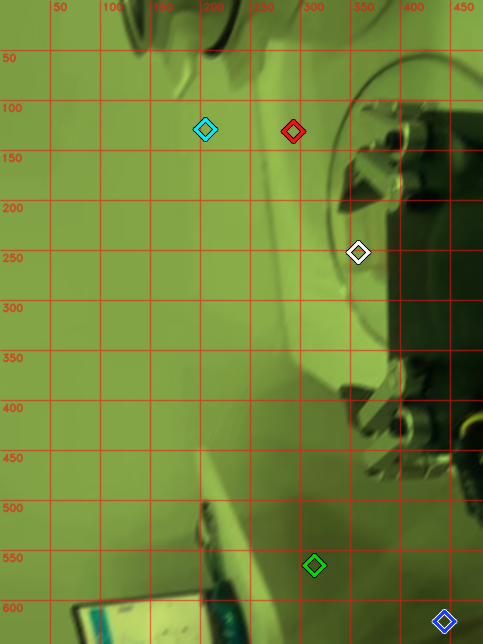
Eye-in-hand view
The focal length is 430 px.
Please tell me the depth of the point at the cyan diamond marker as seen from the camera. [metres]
0.704
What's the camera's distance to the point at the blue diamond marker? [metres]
1.064
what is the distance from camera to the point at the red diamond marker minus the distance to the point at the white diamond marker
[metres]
0.202
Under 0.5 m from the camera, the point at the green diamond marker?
No.
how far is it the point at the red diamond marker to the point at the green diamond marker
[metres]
0.861
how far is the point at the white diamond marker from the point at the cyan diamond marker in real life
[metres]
0.422
